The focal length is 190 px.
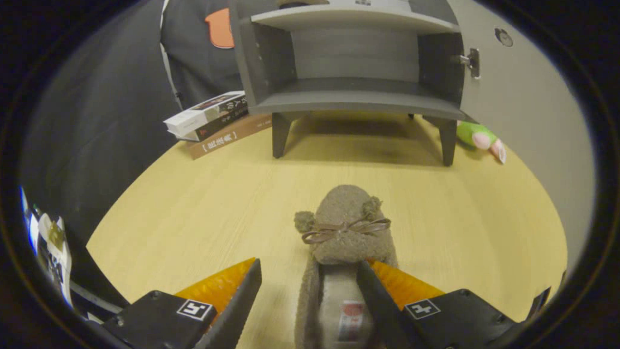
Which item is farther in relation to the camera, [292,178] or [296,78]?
[296,78]

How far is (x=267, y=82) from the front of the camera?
0.32 metres

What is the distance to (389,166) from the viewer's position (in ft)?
1.08

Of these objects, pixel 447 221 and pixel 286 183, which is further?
pixel 286 183

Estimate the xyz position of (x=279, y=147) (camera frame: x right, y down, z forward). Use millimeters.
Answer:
(-60, -62, 378)

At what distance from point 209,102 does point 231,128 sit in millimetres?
143

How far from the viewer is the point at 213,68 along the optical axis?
2.095 ft

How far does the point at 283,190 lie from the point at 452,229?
258 millimetres

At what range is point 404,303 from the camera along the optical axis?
0.07 m

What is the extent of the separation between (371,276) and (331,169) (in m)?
0.24

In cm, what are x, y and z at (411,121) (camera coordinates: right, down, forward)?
(31.7, -19.5, 52.5)

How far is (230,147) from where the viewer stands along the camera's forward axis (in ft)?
1.51

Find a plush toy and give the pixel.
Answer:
[481,139]

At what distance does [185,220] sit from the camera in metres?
0.25

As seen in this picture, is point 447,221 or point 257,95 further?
point 257,95

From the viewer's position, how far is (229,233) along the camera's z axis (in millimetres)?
227

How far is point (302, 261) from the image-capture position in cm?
18.9

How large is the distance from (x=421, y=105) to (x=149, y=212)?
0.55m

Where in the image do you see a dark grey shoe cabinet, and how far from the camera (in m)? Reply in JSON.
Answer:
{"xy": [349, 46], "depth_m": 0.414}
